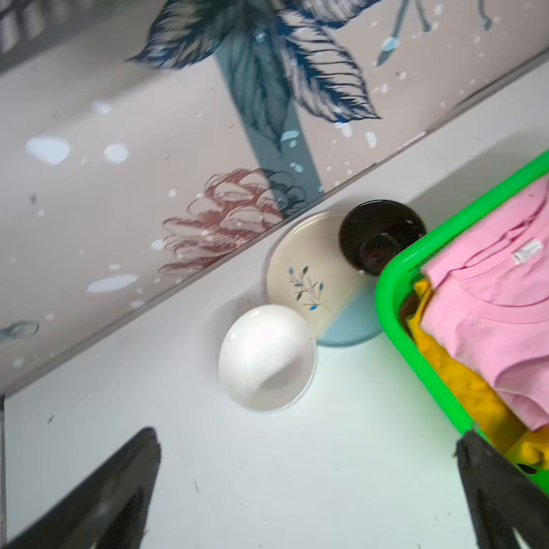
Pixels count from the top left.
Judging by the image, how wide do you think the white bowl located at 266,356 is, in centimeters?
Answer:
11.9 centimeters
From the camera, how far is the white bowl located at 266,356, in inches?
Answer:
15.7 inches
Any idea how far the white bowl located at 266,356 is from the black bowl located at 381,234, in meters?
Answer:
0.223 meters
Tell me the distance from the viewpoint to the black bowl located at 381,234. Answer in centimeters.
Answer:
43.7 centimeters
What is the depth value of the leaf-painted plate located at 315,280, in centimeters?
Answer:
45.0 centimeters
